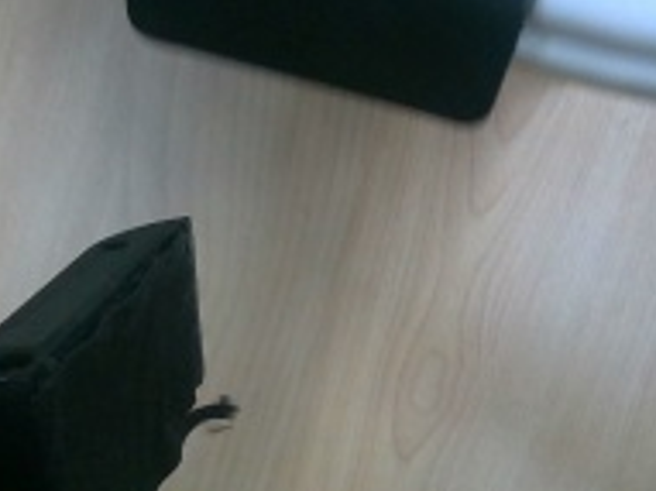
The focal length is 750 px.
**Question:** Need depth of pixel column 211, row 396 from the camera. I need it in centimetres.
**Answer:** About 29 centimetres.

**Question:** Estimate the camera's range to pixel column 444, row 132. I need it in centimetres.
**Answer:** About 27 centimetres.

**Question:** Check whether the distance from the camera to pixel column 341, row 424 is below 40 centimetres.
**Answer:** Yep.

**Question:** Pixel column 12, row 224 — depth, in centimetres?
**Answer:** About 29 centimetres.

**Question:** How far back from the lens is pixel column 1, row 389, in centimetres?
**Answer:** About 7 centimetres.

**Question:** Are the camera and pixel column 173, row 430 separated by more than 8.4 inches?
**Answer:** Nope.

